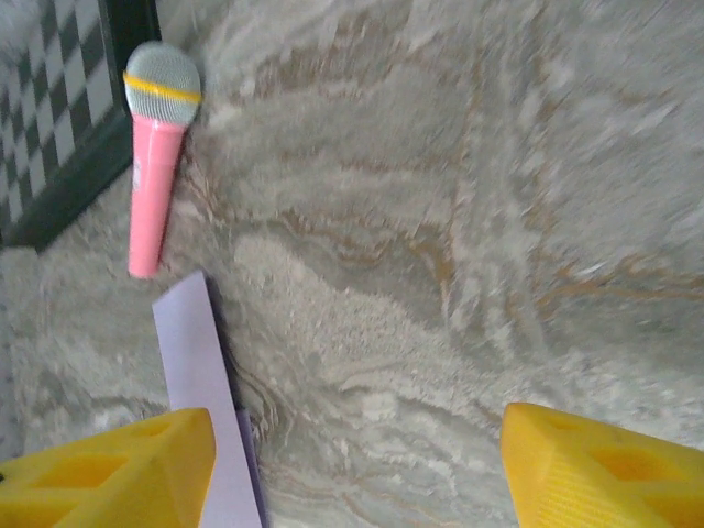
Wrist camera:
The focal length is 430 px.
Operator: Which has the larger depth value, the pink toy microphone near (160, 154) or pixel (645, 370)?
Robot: The pink toy microphone near (160, 154)
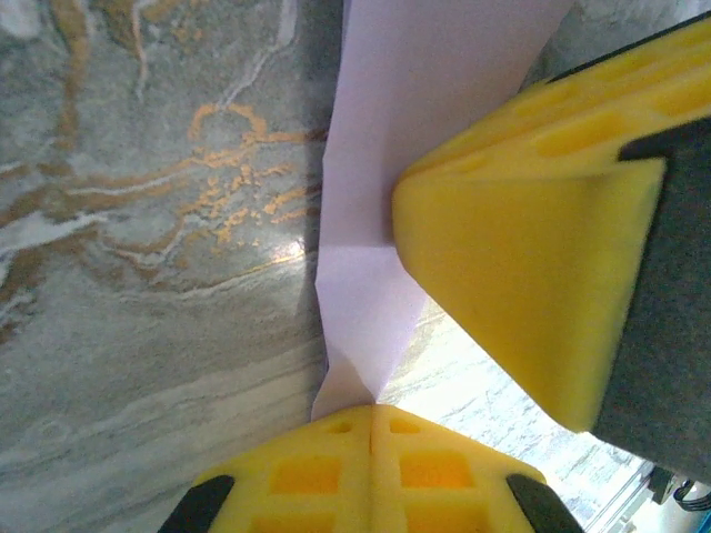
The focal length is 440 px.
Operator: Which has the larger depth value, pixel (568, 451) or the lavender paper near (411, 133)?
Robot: Pixel (568, 451)
